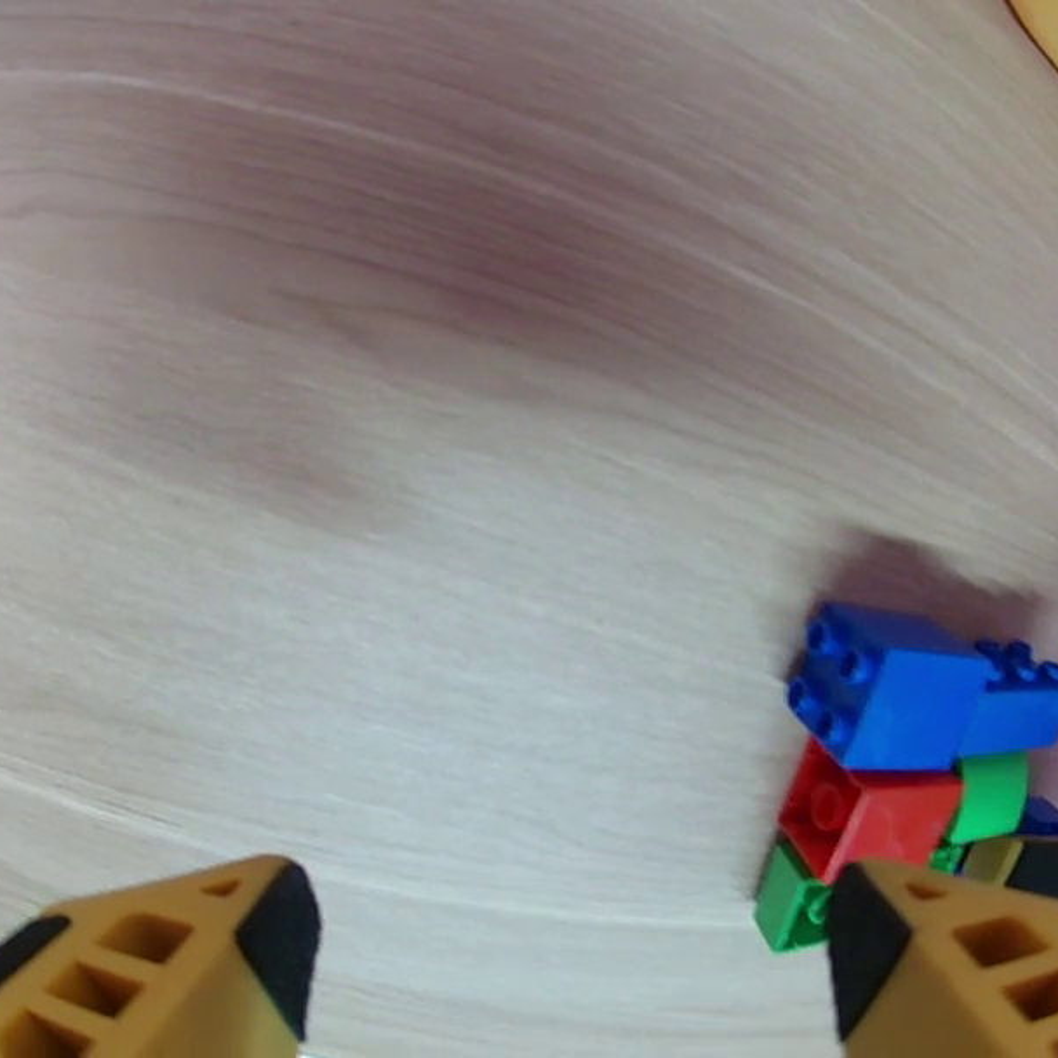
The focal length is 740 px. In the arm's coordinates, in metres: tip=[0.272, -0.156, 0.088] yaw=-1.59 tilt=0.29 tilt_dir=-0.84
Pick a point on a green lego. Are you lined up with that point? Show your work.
Green lego: pixel (789, 912)
Where the gripper would land: (498, 657)
Error right in the image ≈ 0.078 m
Error up in the image ≈ -0.082 m
Image right, in the arm's axes = (cos(yaw), sin(yaw)) = (cos(-1.59), sin(-1.59)) = (-0.019, -1.000)
Image up, in the arm's axes = (-sin(yaw), cos(yaw)) = (1.000, -0.019)
Move = error right × image right + error up × image up = 0.078 × (-0.019, -1.000) + (-0.082) × (1.000, -0.019) = (-0.083, -0.076) m
Goal = tip + move = (0.272, -0.156) + (-0.083, -0.076) = (0.189, -0.232) m
Length of the move = √((-0.083)² + (-0.076)²) = 0.113 m
Lined up (within 0.02 m)? 0.113 ≥ 0.02, so no
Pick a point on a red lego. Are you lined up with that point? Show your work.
Red lego: pixel (843, 816)
Where the gripper would land: (498, 657)
Error right in the image ≈ 0.085 m
Error up in the image ≈ -0.044 m
Image right, in the arm's axes = (cos(yaw), sin(yaw)) = (cos(-1.59), sin(-1.59)) = (-0.019, -1.000)
Image up, in the arm's axes = (-sin(yaw), cos(yaw)) = (1.000, -0.019)
Move = error right × image right + error up × image up = 0.085 × (-0.019, -1.000) + (-0.044) × (1.000, -0.019) = (-0.046, -0.084) m
Goal = tip + move = (0.272, -0.156) + (-0.046, -0.084) = (0.226, -0.240) m
Length of the move = √((-0.046)² + (-0.084)²) = 0.096 m
Lined up (within 0.02 m)? 0.096 ≥ 0.02, so no
